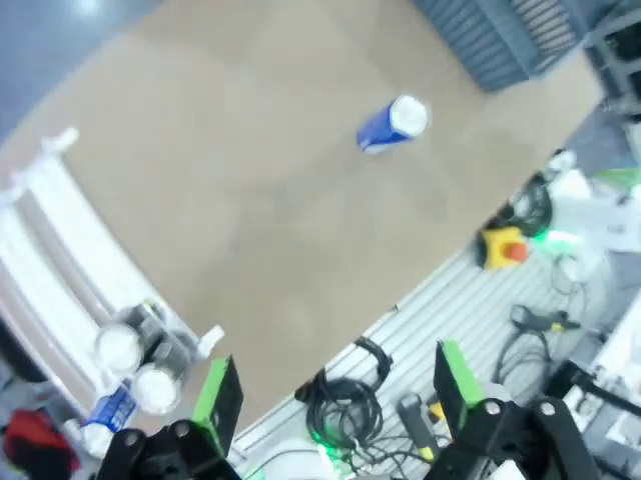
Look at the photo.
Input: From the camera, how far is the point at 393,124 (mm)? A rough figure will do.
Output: About 383 mm.
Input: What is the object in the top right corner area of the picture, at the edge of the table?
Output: It is a grey plastic basket with slotted sides.
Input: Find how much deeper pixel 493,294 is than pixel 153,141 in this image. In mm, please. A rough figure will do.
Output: About 292 mm.
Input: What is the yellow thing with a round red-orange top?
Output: An emergency stop button
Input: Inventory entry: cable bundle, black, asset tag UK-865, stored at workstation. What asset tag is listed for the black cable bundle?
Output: UK-865
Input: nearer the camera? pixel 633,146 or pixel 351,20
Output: Pixel 351,20.
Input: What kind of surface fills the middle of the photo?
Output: A plain tan or brown tabletop
